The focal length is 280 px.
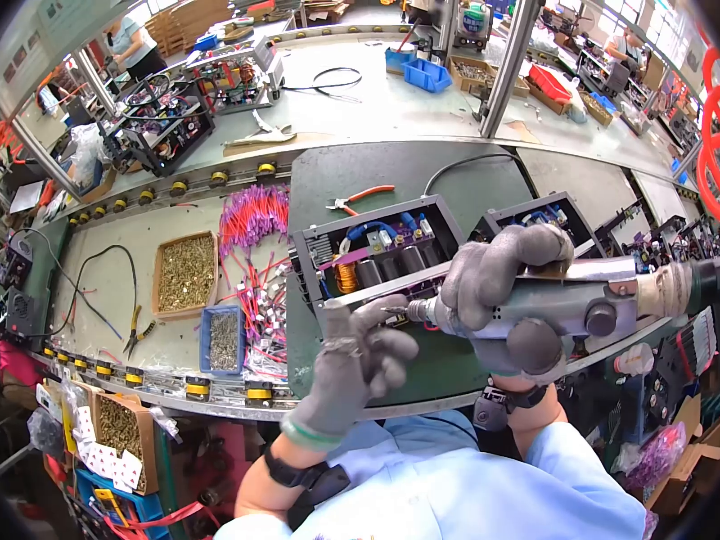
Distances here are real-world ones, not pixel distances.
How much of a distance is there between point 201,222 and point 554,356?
0.827 meters

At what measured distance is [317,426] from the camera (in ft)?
0.771

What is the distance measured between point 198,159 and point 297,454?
0.793 m

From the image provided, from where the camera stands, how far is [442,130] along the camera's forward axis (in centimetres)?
67.5

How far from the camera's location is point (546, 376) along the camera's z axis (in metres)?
0.127

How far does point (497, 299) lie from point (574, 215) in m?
0.448

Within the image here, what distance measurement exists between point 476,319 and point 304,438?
0.208m

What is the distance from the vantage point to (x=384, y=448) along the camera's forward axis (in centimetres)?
37.5

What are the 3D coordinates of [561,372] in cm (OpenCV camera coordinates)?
(12.1, 6.2, 12.4)

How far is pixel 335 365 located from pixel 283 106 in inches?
32.55

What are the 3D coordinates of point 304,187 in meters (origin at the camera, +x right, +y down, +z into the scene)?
(-0.125, -0.186, 0.597)

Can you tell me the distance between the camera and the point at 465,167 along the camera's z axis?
617mm

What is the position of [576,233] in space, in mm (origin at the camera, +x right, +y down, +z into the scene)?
(419, -67, 406)

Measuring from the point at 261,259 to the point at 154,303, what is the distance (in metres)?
0.313

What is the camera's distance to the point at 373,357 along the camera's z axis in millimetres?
285

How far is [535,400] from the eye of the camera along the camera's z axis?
225 mm

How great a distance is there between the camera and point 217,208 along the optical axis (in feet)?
2.471

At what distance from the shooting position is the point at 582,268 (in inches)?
4.67
